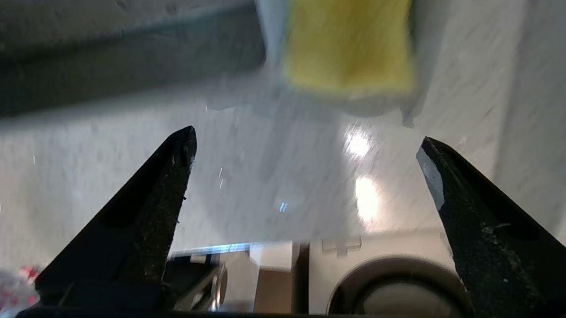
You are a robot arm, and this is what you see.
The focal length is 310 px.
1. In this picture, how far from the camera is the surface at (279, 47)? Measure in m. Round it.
Around 0.11 metres.
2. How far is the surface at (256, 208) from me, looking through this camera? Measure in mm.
155 millimetres.
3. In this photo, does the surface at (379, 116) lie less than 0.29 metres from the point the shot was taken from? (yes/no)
yes
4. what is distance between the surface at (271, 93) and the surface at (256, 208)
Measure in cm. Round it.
Roughly 6 centimetres in a straight line.
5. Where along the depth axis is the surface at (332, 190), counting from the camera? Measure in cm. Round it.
15 centimetres.
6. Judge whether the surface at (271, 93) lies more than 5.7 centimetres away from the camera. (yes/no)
yes
